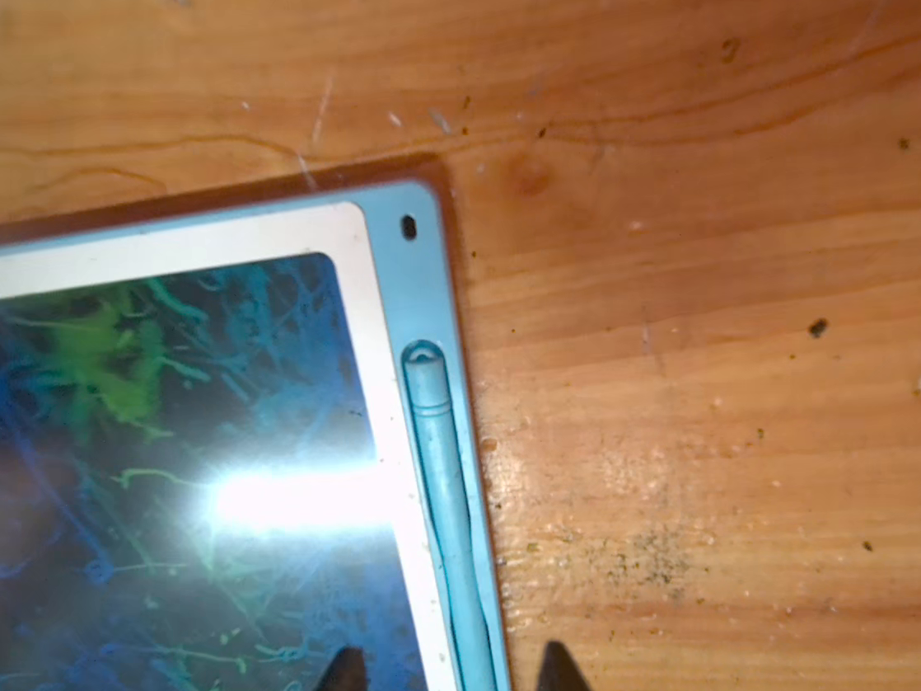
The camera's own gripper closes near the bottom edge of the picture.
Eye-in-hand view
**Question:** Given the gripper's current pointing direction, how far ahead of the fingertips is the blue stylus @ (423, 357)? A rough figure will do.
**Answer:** 53mm

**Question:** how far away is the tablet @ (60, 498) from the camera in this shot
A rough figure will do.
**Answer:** 153mm

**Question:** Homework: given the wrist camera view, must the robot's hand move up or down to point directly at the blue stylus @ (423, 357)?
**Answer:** up

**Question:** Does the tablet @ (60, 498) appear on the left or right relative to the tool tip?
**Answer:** left

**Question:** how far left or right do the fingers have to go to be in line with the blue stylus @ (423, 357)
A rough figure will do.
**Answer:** 9mm to the left

